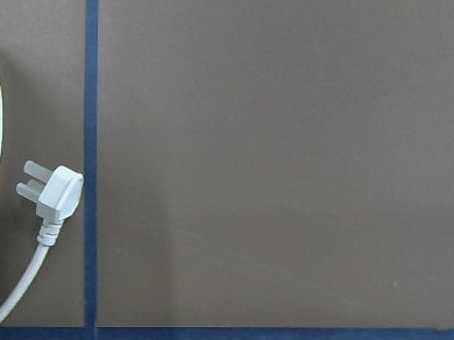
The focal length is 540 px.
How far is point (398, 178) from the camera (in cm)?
35.3
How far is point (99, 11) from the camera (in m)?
0.390
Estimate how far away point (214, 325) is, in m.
0.365
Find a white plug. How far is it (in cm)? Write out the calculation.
Position in the image: (54, 191)
Edges: (16, 190), (71, 212)
Size in pixels = sqrt((71 - 16)**2 + (212 - 190)**2) = 59 px
Physical size ~ 3.9 cm
Depth = focal length * physical size / size in pixels = 540 * 3.9 / 59 = 35.7 cm
